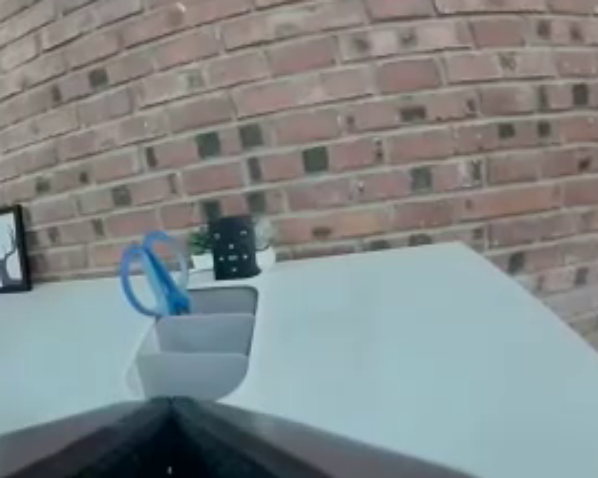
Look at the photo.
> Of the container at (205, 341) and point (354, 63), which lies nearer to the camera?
the container at (205, 341)
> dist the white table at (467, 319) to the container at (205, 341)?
about 30.3 cm
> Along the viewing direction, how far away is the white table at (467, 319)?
about 39.8 cm
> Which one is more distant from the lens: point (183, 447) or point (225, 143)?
point (225, 143)
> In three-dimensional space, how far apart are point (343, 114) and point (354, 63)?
about 8.8 cm
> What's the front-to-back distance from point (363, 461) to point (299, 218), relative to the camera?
about 54.8 cm
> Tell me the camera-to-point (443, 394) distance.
about 29.1 cm
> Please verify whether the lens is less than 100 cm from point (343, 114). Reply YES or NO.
YES
